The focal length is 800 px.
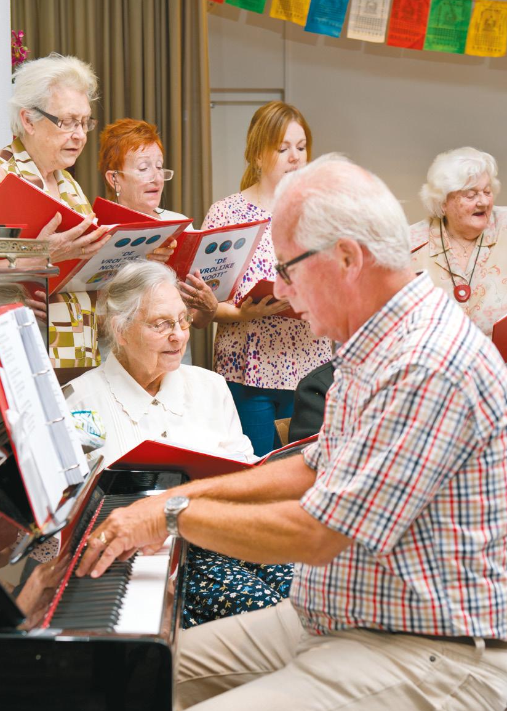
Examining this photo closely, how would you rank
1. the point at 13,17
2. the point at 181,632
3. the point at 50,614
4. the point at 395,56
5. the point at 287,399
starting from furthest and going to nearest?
1. the point at 395,56
2. the point at 13,17
3. the point at 287,399
4. the point at 181,632
5. the point at 50,614

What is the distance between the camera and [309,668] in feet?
4.18

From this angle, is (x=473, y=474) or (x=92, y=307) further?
(x=92, y=307)

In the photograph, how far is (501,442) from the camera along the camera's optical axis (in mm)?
1165

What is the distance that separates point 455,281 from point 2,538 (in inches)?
94.6

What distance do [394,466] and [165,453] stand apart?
2.53 ft

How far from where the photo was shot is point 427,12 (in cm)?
469

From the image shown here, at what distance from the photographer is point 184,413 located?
2.27 m

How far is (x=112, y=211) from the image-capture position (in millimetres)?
2364

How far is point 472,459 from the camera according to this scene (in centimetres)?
116

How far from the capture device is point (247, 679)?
151 centimetres

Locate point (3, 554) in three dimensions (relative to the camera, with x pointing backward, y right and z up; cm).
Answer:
(-126, -39, -31)

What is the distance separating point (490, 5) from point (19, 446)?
4.50 m

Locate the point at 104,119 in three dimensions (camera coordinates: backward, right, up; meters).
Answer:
(-4.45, -0.82, 1.30)

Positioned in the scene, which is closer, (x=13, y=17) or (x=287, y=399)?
(x=287, y=399)

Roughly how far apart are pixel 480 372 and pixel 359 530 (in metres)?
0.28

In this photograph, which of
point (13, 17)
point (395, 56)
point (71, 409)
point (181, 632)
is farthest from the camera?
point (395, 56)

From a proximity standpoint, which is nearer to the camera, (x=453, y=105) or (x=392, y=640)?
(x=392, y=640)

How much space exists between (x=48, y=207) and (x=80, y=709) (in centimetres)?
128

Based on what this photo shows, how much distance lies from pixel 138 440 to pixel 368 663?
1.04 m

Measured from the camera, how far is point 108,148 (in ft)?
10.0

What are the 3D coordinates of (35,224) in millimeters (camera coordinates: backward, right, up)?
(-2056, -555, 334)

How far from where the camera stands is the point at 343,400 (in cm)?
131
